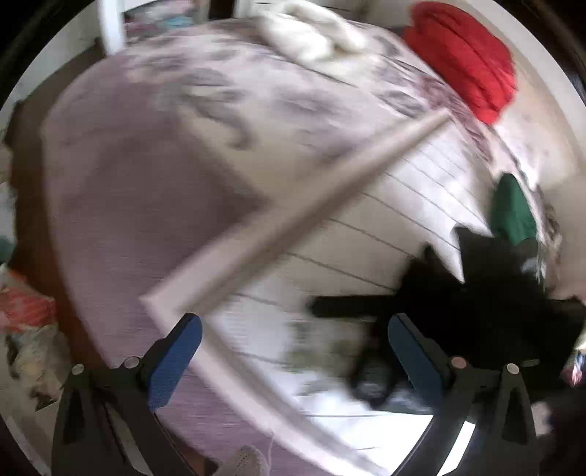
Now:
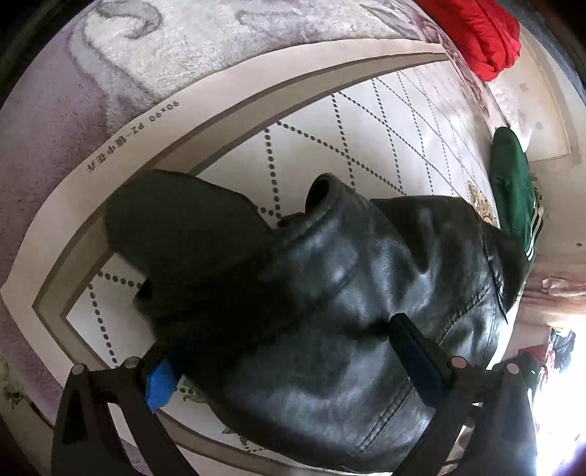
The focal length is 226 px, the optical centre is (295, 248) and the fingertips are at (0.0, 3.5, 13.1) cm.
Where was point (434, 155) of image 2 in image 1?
[430, 221]
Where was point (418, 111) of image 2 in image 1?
[417, 190]
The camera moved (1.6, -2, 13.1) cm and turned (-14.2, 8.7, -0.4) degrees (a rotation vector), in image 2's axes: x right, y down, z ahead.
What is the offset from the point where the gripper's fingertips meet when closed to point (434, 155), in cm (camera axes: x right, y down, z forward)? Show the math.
Match in image 1: (430, 221)
Lens distortion: too large to triangulate
Depth by eye ≈ 21.1 cm
Right of the camera ≈ 16.3 cm
Down from the camera ≈ -10.9 cm
From the fingertips = (right, down, depth) − fingertips = (16.3, -10.9, 21.1) − (0.0, 3.5, 13.1) = (16.3, -14.4, 8.0) cm
Between the fingers? no
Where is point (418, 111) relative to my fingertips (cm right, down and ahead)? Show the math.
Match in image 1: (417, 190)
Lens distortion: too large to triangulate
Depth by eye ≈ 20.2 cm
Right of the camera ≈ 14.6 cm
Down from the camera ≈ -16.4 cm
From the fingertips = (right, down, depth) − fingertips = (14.6, -16.4, 20.2) − (0.0, 3.5, 13.1) = (14.6, -19.9, 7.1) cm
Between the fingers? no
